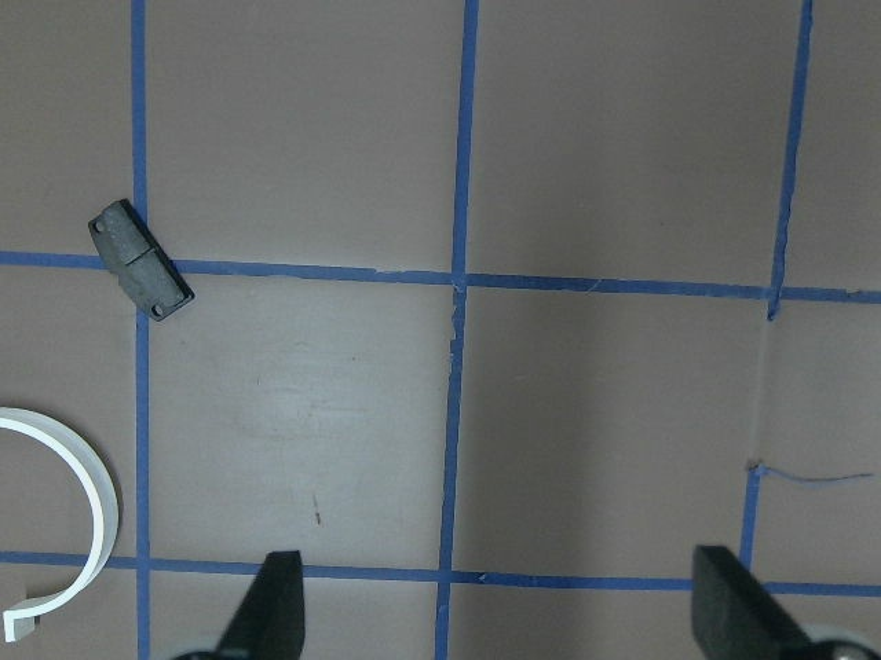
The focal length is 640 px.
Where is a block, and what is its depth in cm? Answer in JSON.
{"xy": [139, 259], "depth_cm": 47.1}
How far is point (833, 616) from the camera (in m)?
0.523
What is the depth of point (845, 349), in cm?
49.4
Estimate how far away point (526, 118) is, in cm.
47.1
